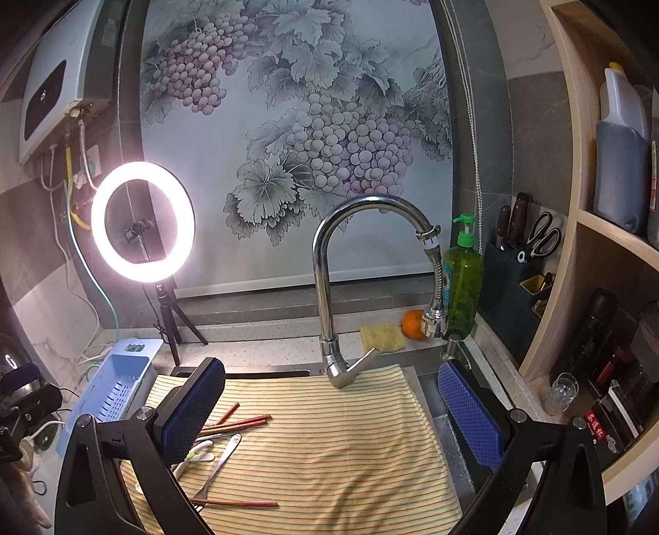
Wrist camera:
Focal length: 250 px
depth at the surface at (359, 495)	244 mm.
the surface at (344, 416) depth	367 mm.
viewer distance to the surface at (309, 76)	403 mm.
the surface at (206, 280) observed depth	614 mm.
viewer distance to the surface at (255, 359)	559 mm.
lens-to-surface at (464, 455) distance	296 mm.
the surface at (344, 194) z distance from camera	536 mm.
